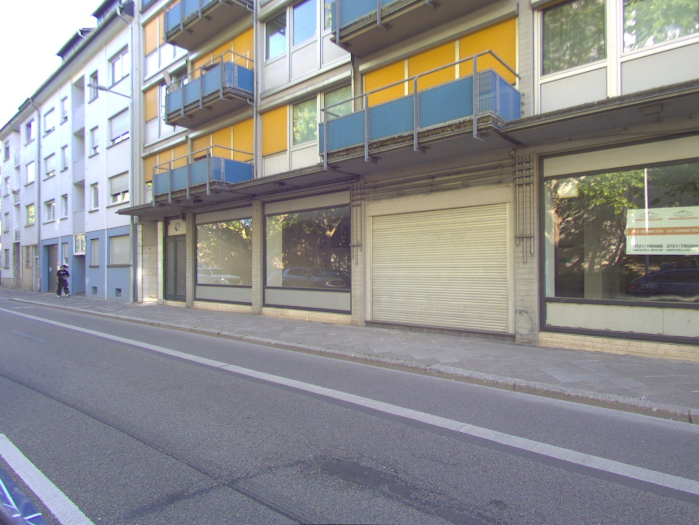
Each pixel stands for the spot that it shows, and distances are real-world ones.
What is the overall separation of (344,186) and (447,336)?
435 centimetres

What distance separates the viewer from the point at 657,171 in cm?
730

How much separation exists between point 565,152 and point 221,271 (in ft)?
41.4

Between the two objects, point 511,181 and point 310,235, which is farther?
point 310,235

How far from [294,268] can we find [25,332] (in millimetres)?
10291

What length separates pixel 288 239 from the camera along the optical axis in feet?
62.9

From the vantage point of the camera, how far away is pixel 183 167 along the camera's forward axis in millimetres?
16180

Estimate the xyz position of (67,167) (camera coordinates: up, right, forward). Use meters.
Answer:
(5.44, -16.64, 25.41)

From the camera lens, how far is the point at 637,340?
22.7 ft

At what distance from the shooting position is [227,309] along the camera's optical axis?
46.8 feet

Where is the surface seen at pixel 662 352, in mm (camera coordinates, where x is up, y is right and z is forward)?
(-1326, 4754, 6696)

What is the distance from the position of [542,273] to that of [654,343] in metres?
1.92

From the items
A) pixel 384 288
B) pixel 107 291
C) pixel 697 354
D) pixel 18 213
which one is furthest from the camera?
pixel 18 213

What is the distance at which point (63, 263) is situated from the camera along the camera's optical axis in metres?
25.7

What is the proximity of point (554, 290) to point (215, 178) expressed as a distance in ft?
29.7

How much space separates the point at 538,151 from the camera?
7.82m

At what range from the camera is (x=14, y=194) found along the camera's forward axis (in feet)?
109

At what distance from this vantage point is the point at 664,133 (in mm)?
6692

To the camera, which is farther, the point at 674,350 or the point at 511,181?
the point at 511,181

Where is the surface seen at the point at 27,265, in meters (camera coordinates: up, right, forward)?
(-0.20, -23.32, 31.19)

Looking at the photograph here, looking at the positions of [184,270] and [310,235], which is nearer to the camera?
[184,270]

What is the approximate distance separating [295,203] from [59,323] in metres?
8.16

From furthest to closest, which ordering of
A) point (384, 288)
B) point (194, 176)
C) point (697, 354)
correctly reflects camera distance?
point (194, 176) > point (384, 288) > point (697, 354)
